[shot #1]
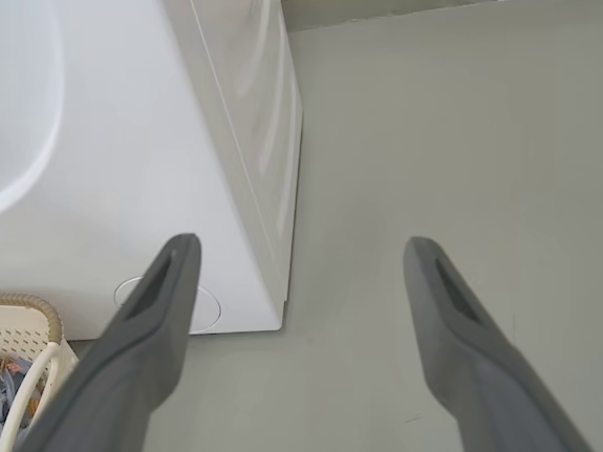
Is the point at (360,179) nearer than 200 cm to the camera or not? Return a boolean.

True

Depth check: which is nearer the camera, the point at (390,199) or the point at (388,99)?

The point at (390,199), I think.

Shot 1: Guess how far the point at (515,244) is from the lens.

That's 58.6 cm.

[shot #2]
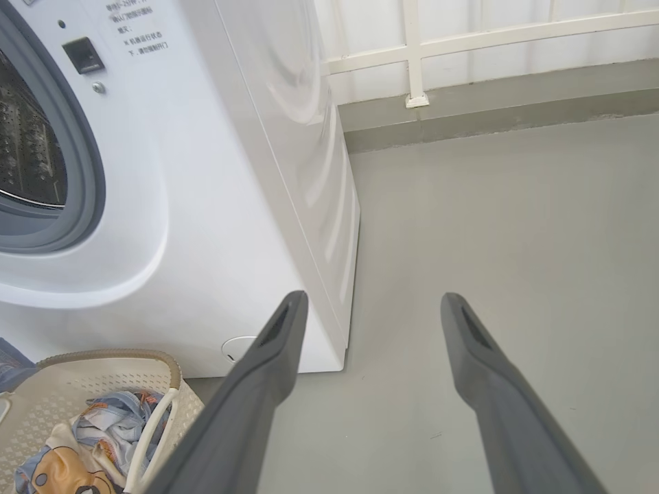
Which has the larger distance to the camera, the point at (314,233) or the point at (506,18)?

The point at (506,18) is the more distant one.

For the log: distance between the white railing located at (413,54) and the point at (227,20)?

Best guess: 81.8 cm.

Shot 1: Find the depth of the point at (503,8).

Roughly 93.7 cm from the viewpoint.

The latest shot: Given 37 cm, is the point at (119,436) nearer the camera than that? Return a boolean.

False

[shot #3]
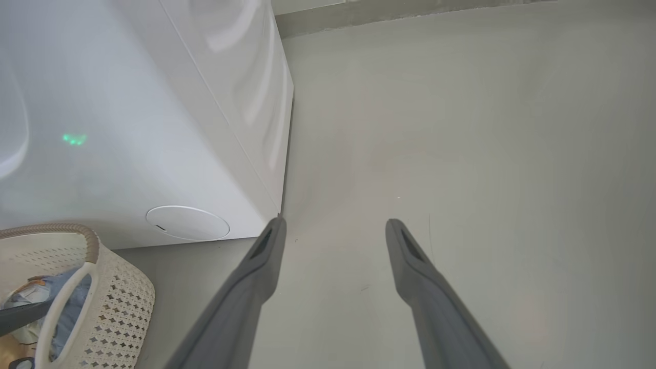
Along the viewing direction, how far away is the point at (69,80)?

17.0 cm, roughly.

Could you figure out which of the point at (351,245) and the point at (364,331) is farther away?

The point at (351,245), I'd say.

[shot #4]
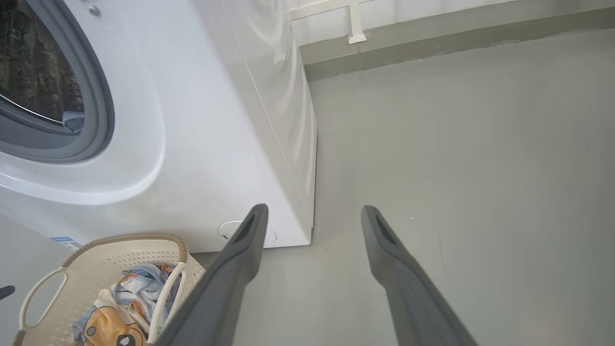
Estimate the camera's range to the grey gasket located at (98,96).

24.1 cm or so.

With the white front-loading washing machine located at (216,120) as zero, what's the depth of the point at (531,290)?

The point at (531,290) sits 7.4 cm further back.

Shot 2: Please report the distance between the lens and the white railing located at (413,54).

Depth: 91.8 cm.

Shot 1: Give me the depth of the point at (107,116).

Approximately 34.9 cm.

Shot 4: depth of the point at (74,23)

Around 19.1 cm.

